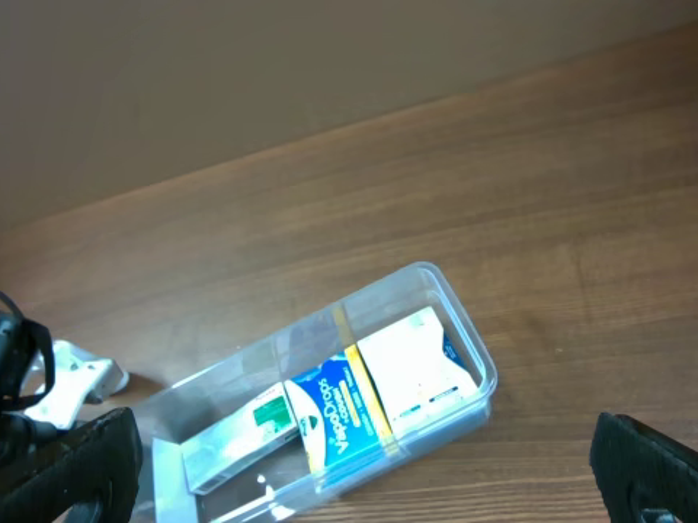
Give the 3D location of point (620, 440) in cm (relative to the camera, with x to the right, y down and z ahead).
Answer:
(5.0, 3.3, 8.3)

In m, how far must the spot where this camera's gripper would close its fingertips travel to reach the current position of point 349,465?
0.325

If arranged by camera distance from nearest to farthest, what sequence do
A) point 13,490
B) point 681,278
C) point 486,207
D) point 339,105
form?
point 13,490, point 681,278, point 486,207, point 339,105

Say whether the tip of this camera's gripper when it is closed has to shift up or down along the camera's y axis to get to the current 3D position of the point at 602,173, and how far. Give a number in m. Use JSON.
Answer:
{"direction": "up", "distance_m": 0.132}

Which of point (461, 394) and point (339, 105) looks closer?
point (461, 394)

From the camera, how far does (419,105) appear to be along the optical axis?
2.213 ft

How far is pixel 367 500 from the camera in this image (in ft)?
1.358

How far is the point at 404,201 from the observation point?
23.10 inches

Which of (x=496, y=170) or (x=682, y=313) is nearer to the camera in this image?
(x=682, y=313)

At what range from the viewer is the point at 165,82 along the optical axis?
0.657m

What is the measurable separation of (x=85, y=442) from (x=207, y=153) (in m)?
0.731

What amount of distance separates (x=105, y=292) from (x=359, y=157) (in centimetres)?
41.5

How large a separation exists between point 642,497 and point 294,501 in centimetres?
37.9

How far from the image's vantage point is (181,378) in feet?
1.850

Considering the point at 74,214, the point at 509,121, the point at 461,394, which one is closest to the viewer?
the point at 461,394

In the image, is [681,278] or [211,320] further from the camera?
[211,320]

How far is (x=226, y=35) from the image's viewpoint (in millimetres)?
604

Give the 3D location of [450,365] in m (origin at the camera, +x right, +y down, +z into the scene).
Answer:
(0.088, 0.090, 0.404)

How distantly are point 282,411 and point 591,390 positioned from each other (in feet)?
0.918

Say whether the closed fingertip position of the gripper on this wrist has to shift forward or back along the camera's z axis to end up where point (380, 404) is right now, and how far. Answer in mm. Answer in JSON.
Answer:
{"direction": "forward", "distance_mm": 314}

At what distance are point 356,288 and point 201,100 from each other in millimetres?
367

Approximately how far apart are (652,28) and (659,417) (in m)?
0.502

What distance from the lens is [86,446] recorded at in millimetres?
79

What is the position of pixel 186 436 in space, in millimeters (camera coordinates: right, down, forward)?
(-164, 179, 491)

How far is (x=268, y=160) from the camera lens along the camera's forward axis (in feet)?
2.396

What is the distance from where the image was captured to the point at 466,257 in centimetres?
51.1

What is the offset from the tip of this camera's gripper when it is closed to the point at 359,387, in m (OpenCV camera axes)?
(0.005, 0.078, 0.329)
